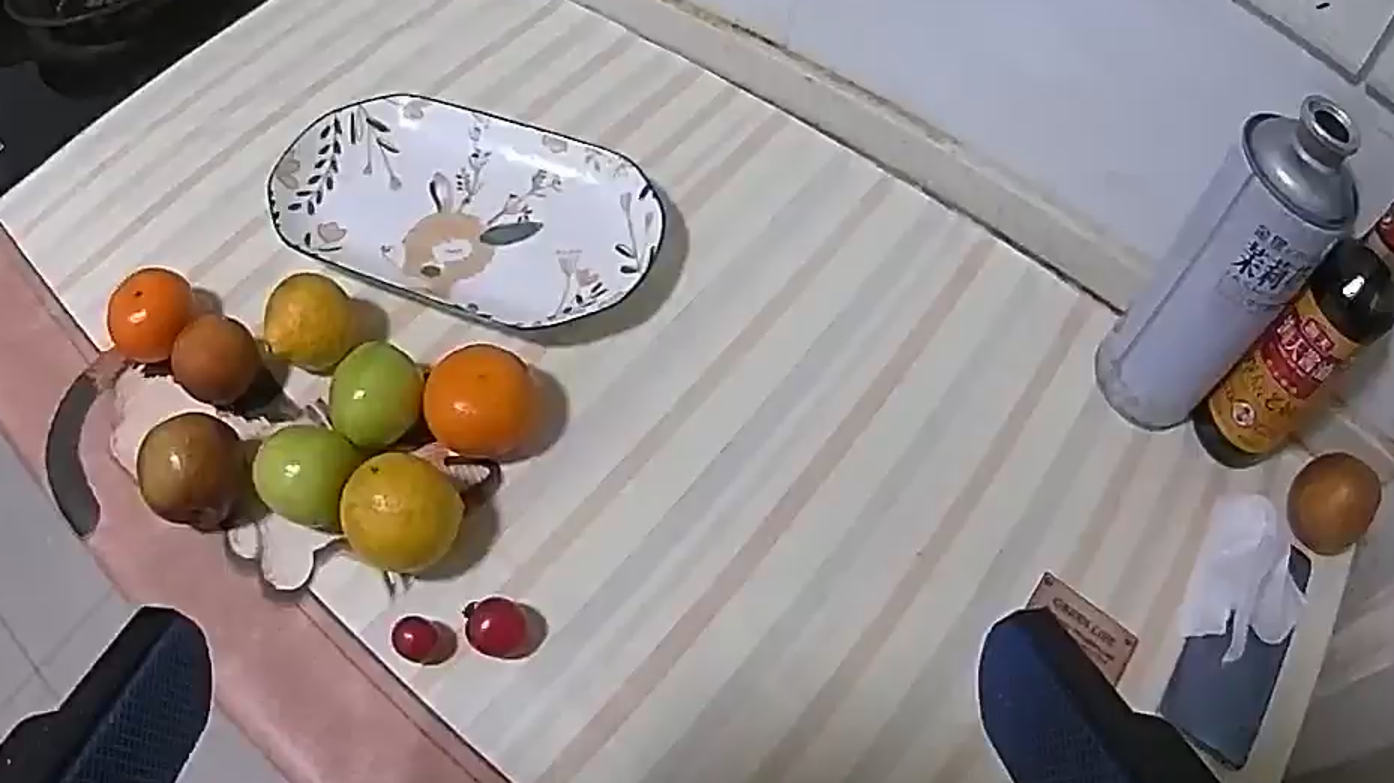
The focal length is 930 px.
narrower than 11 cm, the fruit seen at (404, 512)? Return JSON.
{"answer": true}
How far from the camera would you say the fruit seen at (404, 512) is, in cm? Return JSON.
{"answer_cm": 45.9}
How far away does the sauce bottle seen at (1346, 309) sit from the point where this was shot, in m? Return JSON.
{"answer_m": 0.380}
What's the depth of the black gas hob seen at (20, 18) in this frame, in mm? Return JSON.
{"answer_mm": 722}
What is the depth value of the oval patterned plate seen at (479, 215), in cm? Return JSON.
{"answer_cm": 62.2}
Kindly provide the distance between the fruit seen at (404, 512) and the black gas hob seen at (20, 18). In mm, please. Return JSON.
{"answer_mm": 658}
